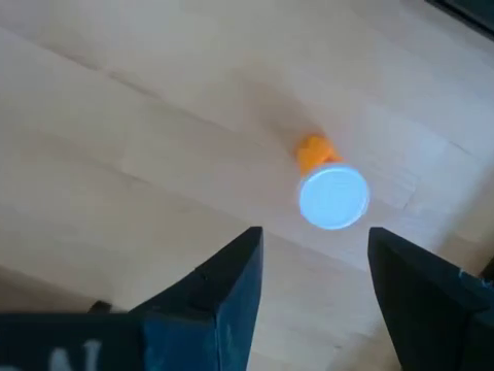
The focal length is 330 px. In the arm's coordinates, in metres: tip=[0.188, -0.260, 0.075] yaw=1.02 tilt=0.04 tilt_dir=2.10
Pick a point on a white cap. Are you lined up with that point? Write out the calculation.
White cap: pixel (330, 194)
Spot straight below the gripper: (307, 210)
Offset right in the image ~ 0.009 m
Offset up in the image ~ 0.007 m
Image right, in the arm's axes = (cos(yaw), sin(yaw)) = (cos(1.02), sin(1.02)) = (0.523, 0.852)
Image up, in the arm's axes = (-sin(yaw), cos(yaw)) = (-0.852, 0.523)
Move = offset right * image right + offset up * image up = 0.009 * (0.523, 0.852) + 0.007 * (-0.852, 0.523) = (-0.001, 0.011) m
New position = tip + move = (0.188, -0.260) + (-0.001, 0.011) = (0.187, -0.249) m
Length of the move = sqrt((-0.001)**2 + 0.011**2) = 0.011 m
Lined up (within 0.02 m)? 0.011 < 0.02, so yes
